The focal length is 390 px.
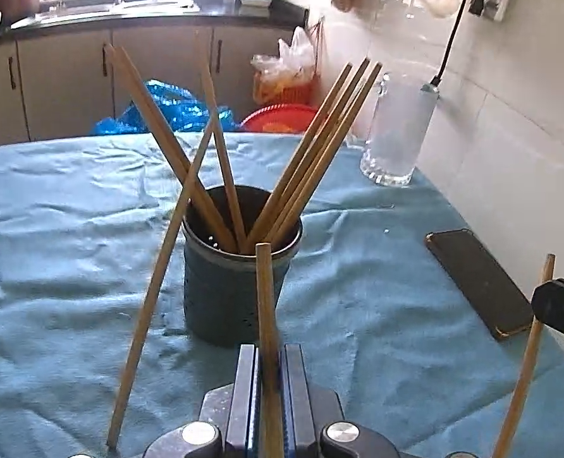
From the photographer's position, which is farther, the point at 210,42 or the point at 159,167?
the point at 210,42

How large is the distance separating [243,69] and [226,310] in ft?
4.298

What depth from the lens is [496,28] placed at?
0.534m

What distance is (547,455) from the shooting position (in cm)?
23.6

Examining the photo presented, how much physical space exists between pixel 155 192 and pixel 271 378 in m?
0.368

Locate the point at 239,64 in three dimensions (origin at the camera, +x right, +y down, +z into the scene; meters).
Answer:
(-0.154, -0.626, 1.373)

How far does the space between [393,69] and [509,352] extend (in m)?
0.730

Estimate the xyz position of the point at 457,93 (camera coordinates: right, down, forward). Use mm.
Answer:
(335, -263, 660)

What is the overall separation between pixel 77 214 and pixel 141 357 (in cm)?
20.3

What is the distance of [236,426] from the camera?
80mm

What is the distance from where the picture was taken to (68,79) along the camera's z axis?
1.200 m

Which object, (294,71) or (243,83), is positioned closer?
(294,71)

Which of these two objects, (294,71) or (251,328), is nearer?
(251,328)

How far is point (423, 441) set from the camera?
0.247m

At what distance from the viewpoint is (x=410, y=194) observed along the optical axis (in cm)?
53.7

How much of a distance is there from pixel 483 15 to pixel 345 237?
0.503 metres

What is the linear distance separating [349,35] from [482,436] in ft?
3.518

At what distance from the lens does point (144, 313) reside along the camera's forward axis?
0.230 meters

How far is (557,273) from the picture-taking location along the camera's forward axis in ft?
1.554

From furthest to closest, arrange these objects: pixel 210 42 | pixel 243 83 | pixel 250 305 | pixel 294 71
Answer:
pixel 243 83, pixel 210 42, pixel 294 71, pixel 250 305

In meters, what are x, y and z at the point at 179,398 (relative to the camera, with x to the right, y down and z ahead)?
(-0.073, 0.119, 0.250)

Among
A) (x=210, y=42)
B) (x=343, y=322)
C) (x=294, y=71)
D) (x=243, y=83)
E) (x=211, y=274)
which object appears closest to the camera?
(x=211, y=274)

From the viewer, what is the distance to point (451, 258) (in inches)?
16.69
